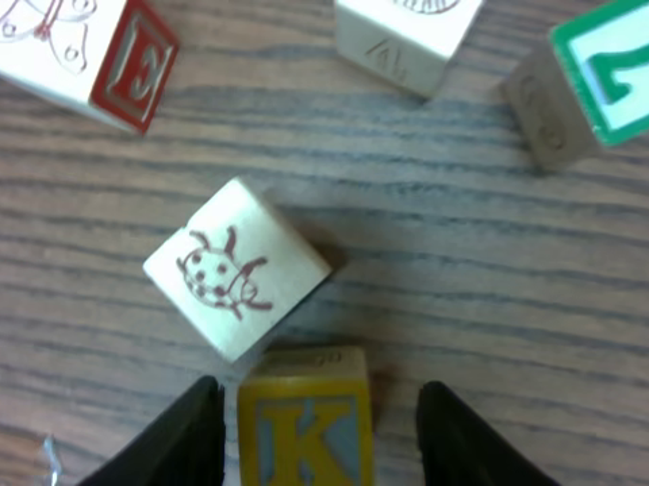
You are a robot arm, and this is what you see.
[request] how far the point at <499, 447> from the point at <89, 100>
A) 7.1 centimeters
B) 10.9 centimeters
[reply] B
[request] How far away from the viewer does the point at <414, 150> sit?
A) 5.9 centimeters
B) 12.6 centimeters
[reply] B
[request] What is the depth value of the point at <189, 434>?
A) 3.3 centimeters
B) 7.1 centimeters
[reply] B
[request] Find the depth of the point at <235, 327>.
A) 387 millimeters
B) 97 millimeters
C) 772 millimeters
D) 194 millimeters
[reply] B
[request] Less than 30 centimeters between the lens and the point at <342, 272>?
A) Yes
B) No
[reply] A
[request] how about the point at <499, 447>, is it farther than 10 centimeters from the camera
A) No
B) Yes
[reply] A
